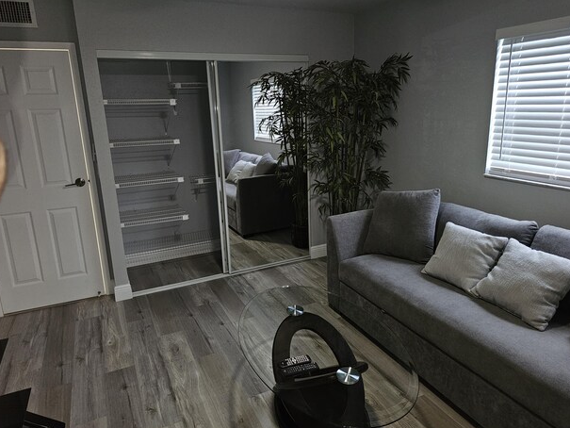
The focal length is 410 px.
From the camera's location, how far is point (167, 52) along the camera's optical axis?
10.6 ft

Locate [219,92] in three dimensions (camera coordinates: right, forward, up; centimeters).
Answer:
(-56, 352, 105)

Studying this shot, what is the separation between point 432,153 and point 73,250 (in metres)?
3.10

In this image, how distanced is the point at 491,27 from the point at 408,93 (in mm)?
876

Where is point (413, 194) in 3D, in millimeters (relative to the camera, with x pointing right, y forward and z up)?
(932, 2938, 140)

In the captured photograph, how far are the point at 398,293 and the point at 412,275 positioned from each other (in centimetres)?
21

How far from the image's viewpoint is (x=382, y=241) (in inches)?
116

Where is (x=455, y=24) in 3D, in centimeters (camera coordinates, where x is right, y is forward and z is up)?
(125, 294, 138)

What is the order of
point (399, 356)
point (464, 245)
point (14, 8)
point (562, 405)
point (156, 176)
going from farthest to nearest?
point (156, 176) → point (14, 8) → point (464, 245) → point (399, 356) → point (562, 405)

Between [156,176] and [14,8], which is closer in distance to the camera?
[14,8]

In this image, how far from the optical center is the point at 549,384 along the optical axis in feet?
5.33

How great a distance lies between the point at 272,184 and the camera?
4.53 metres

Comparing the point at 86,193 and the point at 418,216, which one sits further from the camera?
the point at 86,193

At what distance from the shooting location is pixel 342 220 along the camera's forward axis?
3028 millimetres

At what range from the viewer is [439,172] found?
10.8 ft

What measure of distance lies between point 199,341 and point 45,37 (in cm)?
252

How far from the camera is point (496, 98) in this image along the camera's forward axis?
9.02 ft

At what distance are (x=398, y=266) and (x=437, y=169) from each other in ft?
3.36

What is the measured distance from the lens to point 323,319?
2293 millimetres

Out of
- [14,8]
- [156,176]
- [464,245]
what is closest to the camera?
[464,245]

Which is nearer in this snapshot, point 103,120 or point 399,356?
point 399,356

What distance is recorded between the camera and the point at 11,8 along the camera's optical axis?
9.54ft

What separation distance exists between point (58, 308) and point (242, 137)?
226 centimetres
